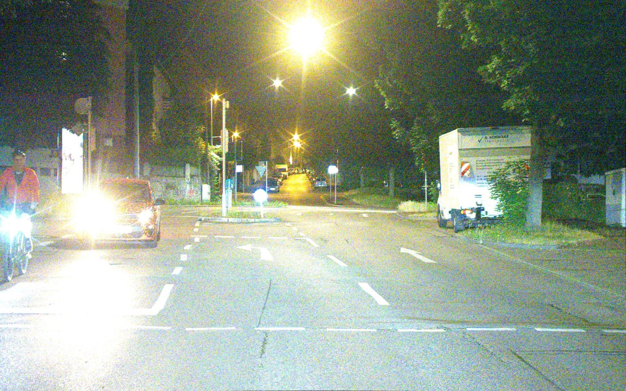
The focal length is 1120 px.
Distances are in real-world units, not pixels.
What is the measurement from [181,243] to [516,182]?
921 centimetres

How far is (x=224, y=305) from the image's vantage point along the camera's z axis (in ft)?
44.6

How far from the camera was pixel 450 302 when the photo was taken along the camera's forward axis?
1450cm

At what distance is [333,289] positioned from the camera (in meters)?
16.1

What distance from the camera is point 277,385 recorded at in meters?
8.32

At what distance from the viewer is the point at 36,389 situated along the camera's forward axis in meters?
8.17

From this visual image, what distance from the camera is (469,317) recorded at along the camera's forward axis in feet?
41.8

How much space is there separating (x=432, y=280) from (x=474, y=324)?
529cm

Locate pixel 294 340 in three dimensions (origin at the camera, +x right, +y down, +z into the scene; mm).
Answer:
(-158, 1431, 10766)

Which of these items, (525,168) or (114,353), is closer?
(114,353)

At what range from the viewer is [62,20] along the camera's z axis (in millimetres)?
50018

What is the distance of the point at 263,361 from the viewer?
957 centimetres

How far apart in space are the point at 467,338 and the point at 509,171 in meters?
18.7

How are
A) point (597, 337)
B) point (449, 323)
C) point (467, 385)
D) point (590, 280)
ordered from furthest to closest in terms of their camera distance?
1. point (590, 280)
2. point (449, 323)
3. point (597, 337)
4. point (467, 385)

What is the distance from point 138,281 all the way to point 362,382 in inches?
344

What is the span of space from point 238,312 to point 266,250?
10.8 meters

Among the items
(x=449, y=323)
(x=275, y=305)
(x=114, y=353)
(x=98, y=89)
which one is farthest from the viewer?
(x=98, y=89)

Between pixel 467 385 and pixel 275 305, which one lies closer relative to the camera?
pixel 467 385

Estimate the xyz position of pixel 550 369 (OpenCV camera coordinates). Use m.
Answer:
(1.96, 1.45, 9.17)

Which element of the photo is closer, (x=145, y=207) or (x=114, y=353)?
(x=114, y=353)

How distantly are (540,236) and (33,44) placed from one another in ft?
96.7

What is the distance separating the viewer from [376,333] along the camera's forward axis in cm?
1139

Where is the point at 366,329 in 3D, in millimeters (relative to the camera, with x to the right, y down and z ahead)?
(583, 1432, 11650)
